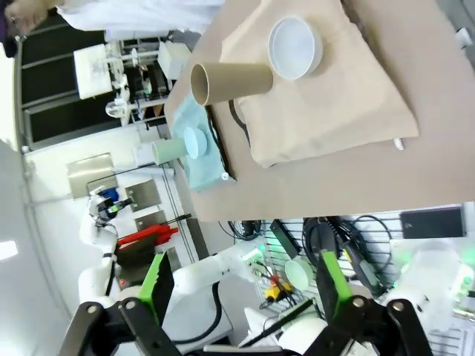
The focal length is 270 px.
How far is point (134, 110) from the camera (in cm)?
346.8
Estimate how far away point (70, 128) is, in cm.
392.9
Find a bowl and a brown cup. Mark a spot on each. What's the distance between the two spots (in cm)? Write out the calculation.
Bowl: at (295, 44), depth ~ 44.7 cm
Brown cup: at (217, 81), depth ~ 47.2 cm
Gap in the image plane ~ 16.1 cm
Depth gap = 47.2 - 44.7 = 2.5 cm
Distance = sqrt(gap in the image plane**2 + depth gap**2) = sqrt(16.1**2 + 2.5**2) = 16.3 cm
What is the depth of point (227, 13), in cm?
61.2
